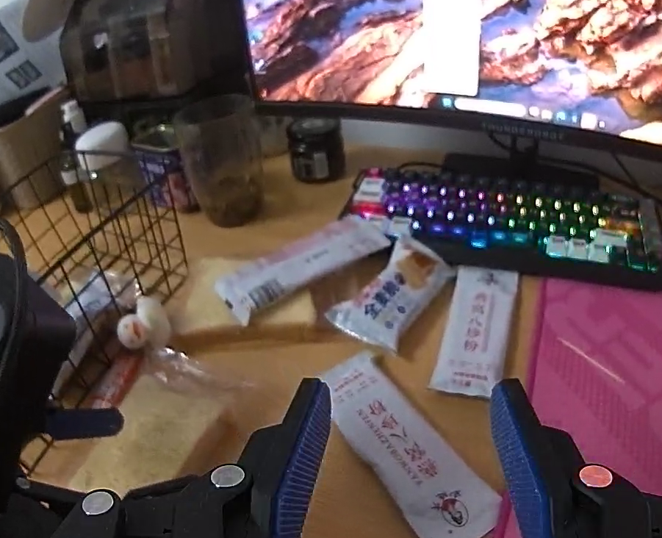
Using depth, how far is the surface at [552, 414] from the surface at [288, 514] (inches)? 9.4 in.
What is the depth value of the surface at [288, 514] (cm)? 7.8 cm.
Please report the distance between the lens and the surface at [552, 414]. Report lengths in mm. 256 mm.
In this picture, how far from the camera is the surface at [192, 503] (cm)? 7.2 cm.
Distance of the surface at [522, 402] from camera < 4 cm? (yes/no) No.
